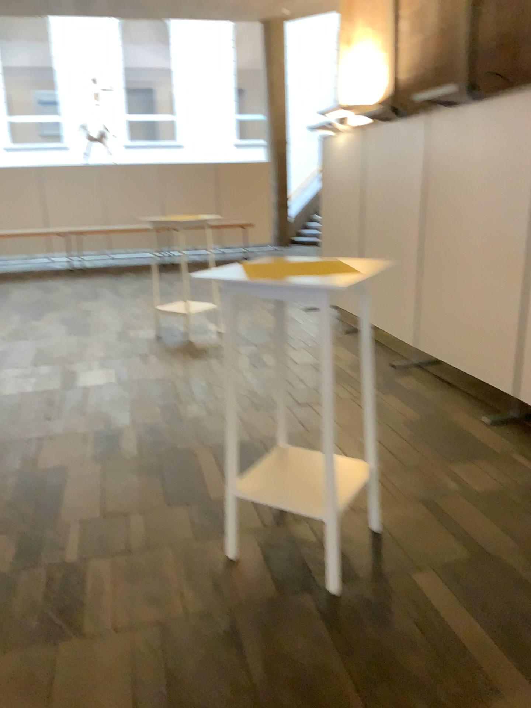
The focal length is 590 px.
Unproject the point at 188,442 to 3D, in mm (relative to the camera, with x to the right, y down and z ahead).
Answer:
(-476, 549, 3562)

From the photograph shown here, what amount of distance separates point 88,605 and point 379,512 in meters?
1.24

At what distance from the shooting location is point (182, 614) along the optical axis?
2.13 meters

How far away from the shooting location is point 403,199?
4.82 metres

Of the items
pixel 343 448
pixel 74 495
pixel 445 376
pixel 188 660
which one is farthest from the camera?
pixel 445 376

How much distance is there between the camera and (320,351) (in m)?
2.09

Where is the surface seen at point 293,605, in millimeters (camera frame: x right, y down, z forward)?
(97, 929, 2154)

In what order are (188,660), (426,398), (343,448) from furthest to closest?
1. (426,398)
2. (343,448)
3. (188,660)

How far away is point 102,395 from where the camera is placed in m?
4.39

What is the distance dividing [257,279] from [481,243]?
2291 millimetres

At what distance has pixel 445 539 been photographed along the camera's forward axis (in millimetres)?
2520

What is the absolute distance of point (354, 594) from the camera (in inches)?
86.5

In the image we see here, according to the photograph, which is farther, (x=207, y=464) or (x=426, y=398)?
(x=426, y=398)

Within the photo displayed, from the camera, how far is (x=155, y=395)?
437 cm

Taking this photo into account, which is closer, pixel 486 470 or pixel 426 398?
pixel 486 470

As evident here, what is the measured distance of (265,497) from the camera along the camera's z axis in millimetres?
2320

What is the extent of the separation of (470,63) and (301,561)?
3.71m

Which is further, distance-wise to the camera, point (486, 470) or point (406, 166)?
point (406, 166)

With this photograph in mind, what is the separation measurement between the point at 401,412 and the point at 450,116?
6.81ft

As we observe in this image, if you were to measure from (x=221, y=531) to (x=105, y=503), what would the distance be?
2.11 ft

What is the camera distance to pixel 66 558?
8.10ft

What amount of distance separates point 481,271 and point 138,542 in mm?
2750

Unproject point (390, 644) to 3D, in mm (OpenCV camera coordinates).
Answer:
(411, 975, 1961)
